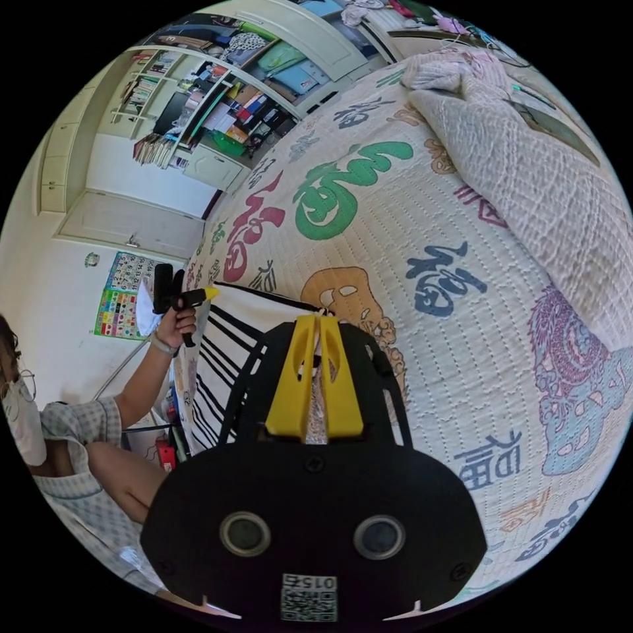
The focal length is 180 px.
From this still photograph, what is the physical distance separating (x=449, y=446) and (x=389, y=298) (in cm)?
12.7

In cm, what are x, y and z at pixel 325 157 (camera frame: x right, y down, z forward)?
(1.5, -24.3, 21.4)

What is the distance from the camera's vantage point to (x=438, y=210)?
0.399ft

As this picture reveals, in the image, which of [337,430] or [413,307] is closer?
[337,430]

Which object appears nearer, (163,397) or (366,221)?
(366,221)

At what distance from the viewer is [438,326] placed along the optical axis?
118 mm

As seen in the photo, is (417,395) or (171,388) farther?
(171,388)

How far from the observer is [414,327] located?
0.427 ft

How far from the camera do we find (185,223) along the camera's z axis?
203.4cm

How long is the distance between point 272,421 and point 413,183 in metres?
0.216

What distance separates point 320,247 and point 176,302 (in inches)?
11.42

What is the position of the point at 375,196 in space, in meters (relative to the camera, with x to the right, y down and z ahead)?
(0.062, -0.128, 0.162)

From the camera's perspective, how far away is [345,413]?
63 millimetres

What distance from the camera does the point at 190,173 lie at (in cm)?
121.7

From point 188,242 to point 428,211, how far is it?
2.767 m

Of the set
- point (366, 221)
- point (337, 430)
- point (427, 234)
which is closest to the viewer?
point (337, 430)

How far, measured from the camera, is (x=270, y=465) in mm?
43

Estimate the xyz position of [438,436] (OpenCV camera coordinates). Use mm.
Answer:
(91, 86, 104)

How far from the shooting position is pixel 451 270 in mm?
115

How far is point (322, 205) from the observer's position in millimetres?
200

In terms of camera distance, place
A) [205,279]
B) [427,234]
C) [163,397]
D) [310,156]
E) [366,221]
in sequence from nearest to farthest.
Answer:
[427,234] < [366,221] < [310,156] < [205,279] < [163,397]

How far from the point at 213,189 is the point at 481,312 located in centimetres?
296.6
